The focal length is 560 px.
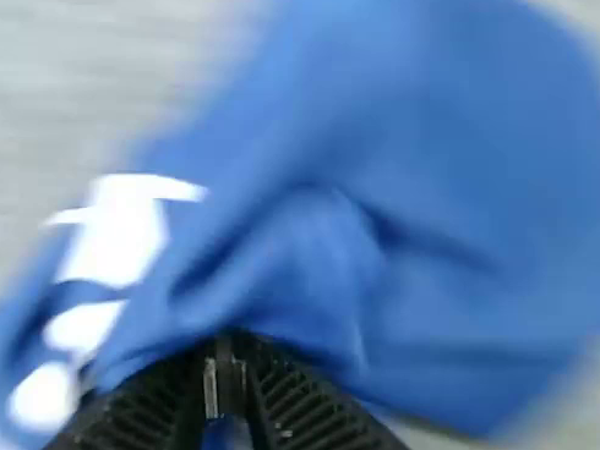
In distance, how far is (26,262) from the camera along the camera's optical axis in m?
0.15

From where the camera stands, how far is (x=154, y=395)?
9.8cm

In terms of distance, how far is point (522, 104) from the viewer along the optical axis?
6.04 inches

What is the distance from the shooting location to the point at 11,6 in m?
0.15

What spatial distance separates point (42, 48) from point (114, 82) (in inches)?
0.83

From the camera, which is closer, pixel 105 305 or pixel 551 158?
pixel 105 305

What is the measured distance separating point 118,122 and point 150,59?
0.79 inches

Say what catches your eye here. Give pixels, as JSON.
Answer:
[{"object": "crumpled blue shirt", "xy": [432, 188]}]

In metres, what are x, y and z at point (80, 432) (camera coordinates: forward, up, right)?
(0.086, -0.033, -0.035)

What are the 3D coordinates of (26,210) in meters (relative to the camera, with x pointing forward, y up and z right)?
(0.149, 0.004, -0.075)

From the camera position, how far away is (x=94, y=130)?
15.2 cm

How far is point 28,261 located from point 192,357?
64 millimetres

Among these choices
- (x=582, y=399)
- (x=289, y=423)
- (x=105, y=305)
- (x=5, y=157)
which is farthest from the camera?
(x=582, y=399)

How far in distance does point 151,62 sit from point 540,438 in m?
0.16

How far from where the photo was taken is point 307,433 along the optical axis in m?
0.09

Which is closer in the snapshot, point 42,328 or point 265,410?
point 265,410

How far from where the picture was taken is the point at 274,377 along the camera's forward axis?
0.10 metres

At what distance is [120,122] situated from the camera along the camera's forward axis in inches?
6.04
